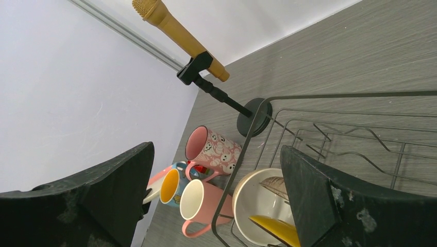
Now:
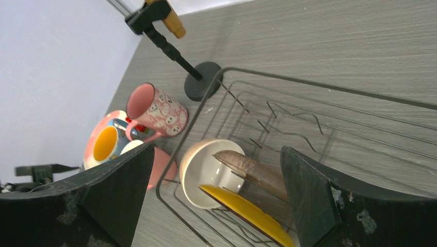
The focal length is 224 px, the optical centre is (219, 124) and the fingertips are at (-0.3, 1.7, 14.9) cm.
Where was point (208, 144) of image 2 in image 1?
[256, 174]
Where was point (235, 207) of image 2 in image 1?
[283, 235]
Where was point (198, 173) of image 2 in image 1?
[254, 208]
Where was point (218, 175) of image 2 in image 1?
[275, 208]
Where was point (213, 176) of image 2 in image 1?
[270, 210]
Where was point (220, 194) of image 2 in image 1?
[271, 224]
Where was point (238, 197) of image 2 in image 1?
[289, 227]
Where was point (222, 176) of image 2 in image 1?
[280, 210]
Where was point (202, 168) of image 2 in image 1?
[257, 202]
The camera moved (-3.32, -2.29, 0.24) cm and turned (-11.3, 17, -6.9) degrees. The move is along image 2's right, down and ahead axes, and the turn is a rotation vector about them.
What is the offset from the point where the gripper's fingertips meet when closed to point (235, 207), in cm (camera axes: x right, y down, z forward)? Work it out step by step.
Same point in image 1: (283, 235)
Lens distortion: small
Without the rotation = (283, 235) rotated by (11.3, -17, 6.9) degrees = (203, 184)
Parallax in x = 203 - 235 = -32 px
Pixels from centre = 203 - 219 = -16 px
Depth = (focal length * move right - pixels from centre * move ahead) / parallax = (224 * (-3.32) - (-16) * 0.24) / (-32) = (-743.68 - (-3.84)) / (-32) = -739.84 / (-32) = 23.1 cm
Right of the camera = (x - centre x) * depth / focal length = (235 - 219) * 23.1 / 224 = 1.7 cm
Down from the camera = (y - centre y) * depth / focal length = (207 - 124) * 23.1 / 224 = 8.6 cm
From the fingertips = (right, down, depth) - fingertips = (1.7, 8.6, 23.1) - (-0.3, 1.7, 14.9) = (2.0, 6.9, 8.2) cm
Would the fingertips close on that exact spot? no
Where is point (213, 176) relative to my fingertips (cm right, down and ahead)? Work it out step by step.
Same point in image 1: (270, 210)
Lens distortion: small
Without the rotation = (270, 210) rotated by (11.3, -17, 6.9) degrees = (194, 162)
Parallax in x = 194 - 213 = -19 px
Pixels from centre = 194 - 219 = -25 px
Depth = (focal length * move right - pixels from centre * move ahead) / parallax = (224 * (-3.32) - (-25) * 0.24) / (-19) = (-743.68 - (-6)) / (-19) = -737.68 / (-19) = 38.8 cm
Right of the camera = (x - centre x) * depth / focal length = (213 - 219) * 38.8 / 224 = -1.0 cm
Down from the camera = (y - centre y) * depth / focal length = (176 - 124) * 38.8 / 224 = 9.0 cm
From the fingertips = (right, down, depth) - fingertips = (-1.0, 9.0, 38.8) - (-0.3, 1.7, 14.9) = (-0.7, 7.3, 23.9) cm
Would the fingertips close on that exact spot? no
